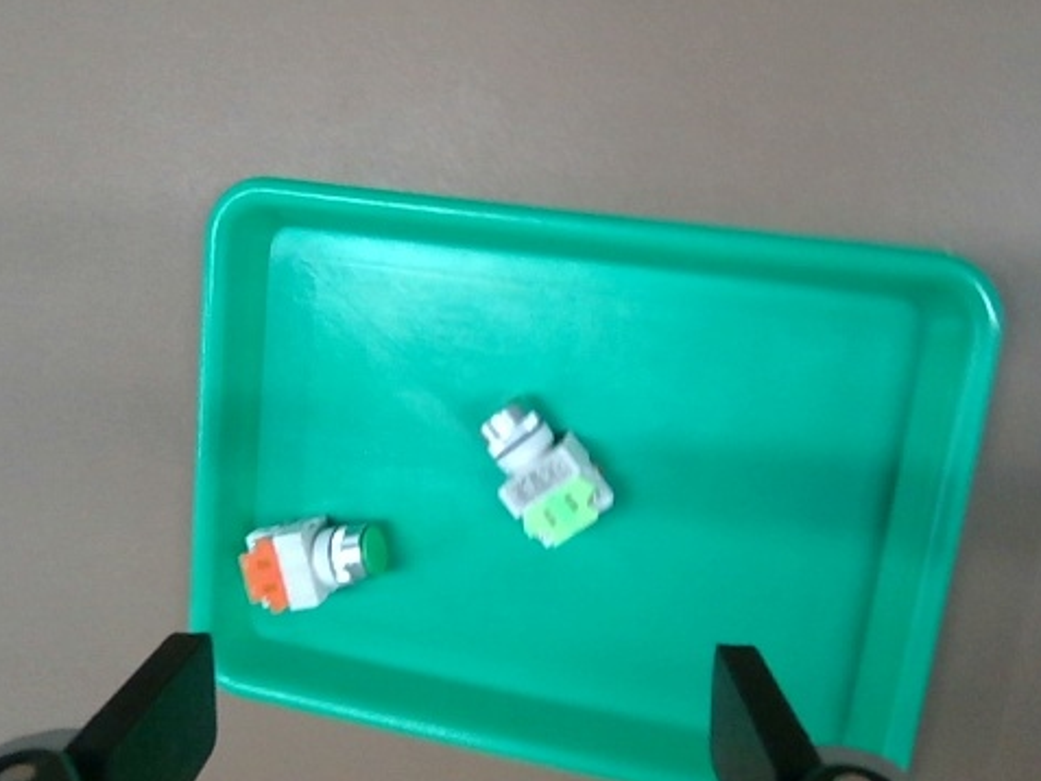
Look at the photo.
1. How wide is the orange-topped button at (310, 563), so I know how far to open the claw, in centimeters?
about 3.9 cm
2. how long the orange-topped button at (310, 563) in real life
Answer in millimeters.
about 68 mm
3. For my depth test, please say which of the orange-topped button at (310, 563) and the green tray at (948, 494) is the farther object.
the orange-topped button
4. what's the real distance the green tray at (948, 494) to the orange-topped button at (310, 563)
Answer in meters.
about 0.278 m
